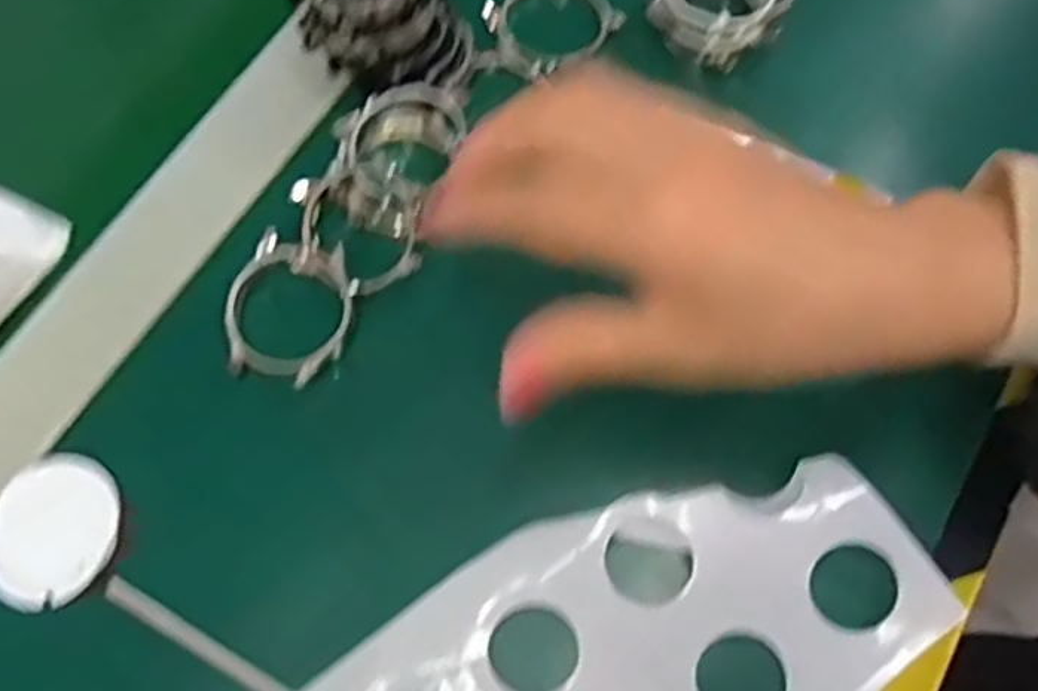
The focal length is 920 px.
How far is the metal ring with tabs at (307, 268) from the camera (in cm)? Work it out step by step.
Opposite edges: (297, 241), (297, 389)
Actual size ≈ 5.3 cm
Size in the image = 389 - 241 = 148 px
Depth = focal length × actual size / size in the image = 920 × 5.3 / 148 = 32.9 cm
